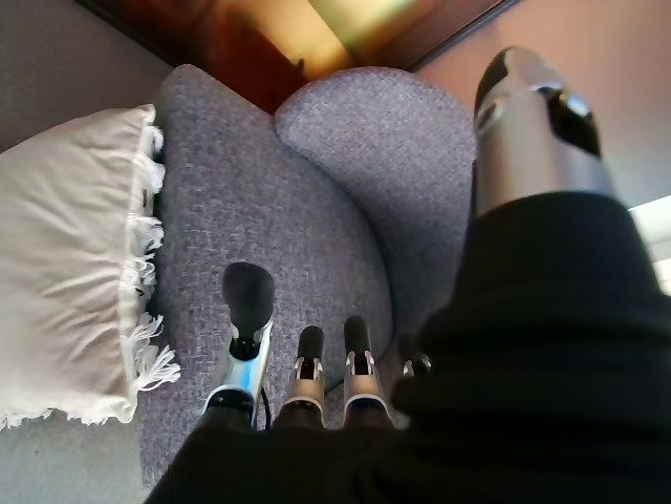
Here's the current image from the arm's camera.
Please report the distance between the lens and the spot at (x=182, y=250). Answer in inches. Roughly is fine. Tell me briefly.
Relative to the camera, the spot at (x=182, y=250) sits at a depth of 17 inches.
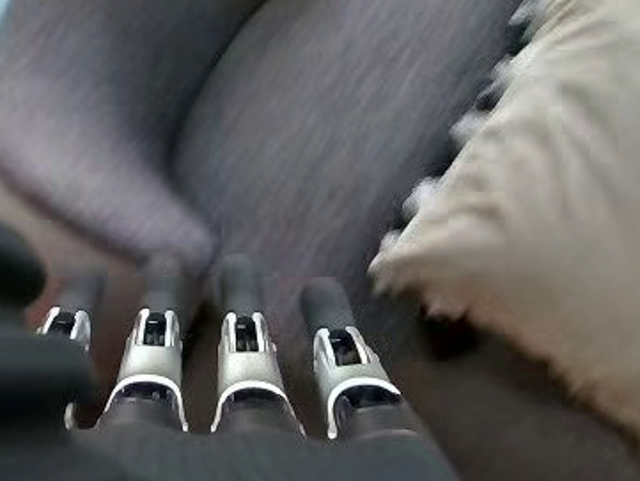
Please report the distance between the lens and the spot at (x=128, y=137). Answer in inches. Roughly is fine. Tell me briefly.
Relative to the camera, the spot at (x=128, y=137) sits at a depth of 37 inches.
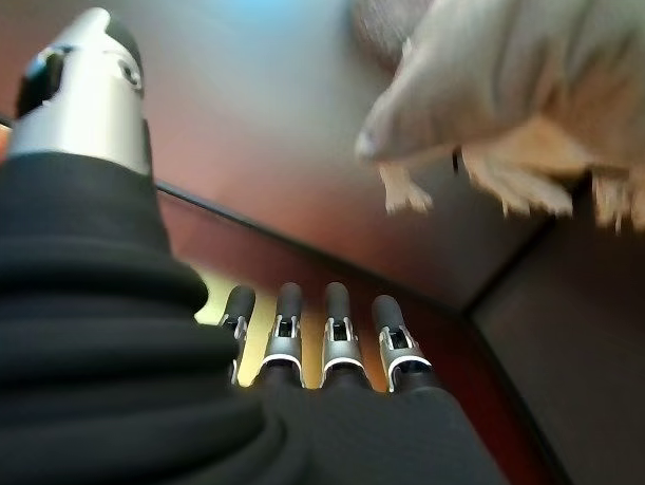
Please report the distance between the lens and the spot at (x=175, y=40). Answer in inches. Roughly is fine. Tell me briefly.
Relative to the camera, the spot at (x=175, y=40) sits at a depth of 29 inches.
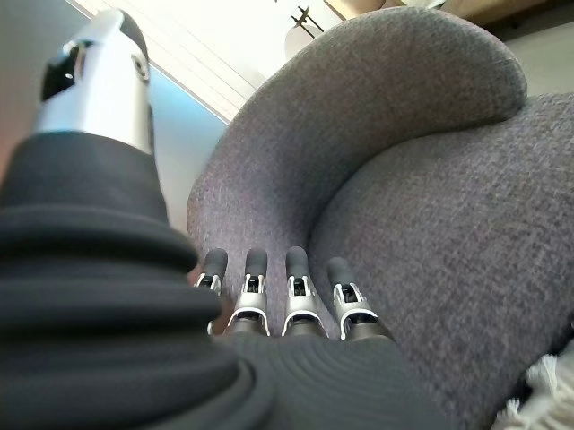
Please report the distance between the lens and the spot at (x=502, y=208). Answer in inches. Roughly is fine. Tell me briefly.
Relative to the camera, the spot at (x=502, y=208) sits at a depth of 17 inches.
